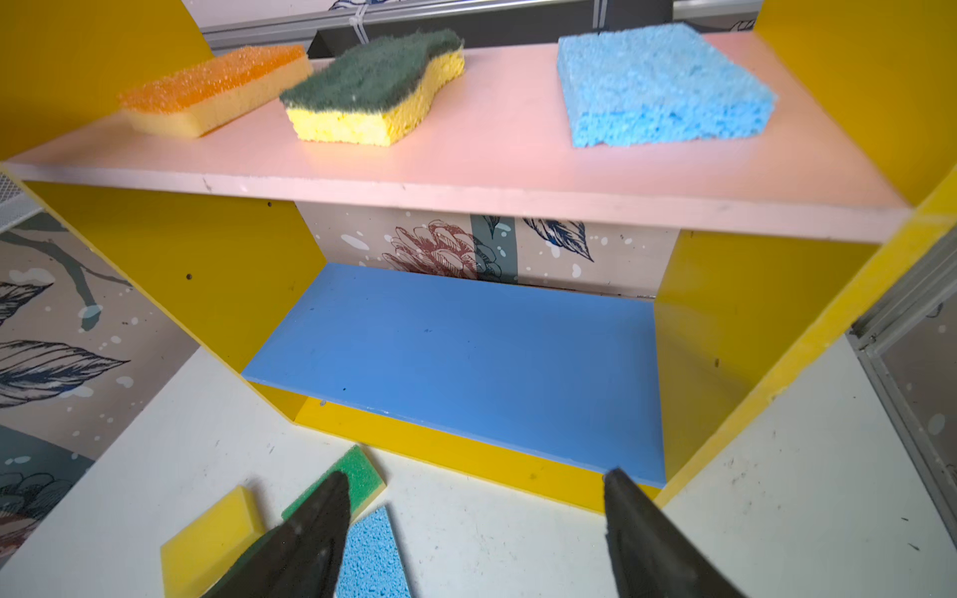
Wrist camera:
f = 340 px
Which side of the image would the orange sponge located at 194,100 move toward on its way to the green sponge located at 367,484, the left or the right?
Right

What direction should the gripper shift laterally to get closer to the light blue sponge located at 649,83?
Right

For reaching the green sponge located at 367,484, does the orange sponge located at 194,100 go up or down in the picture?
Down

